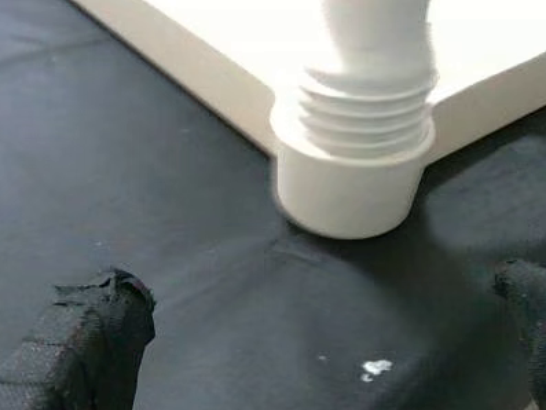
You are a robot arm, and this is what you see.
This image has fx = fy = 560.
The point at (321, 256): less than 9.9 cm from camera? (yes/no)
No.
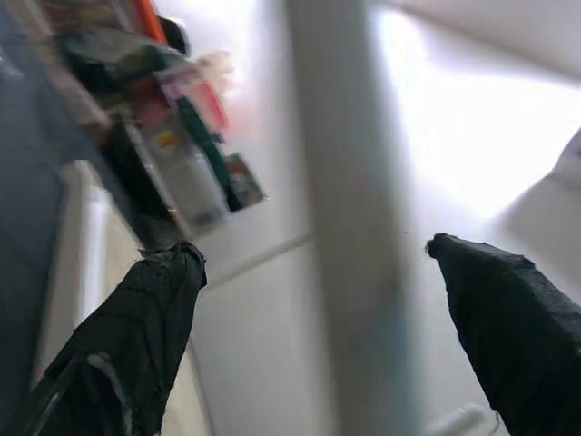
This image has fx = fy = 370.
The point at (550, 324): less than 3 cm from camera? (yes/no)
No.
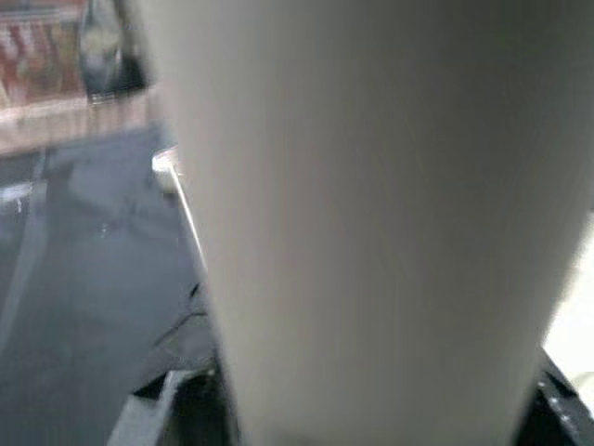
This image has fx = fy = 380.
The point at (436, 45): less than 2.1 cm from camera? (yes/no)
No.
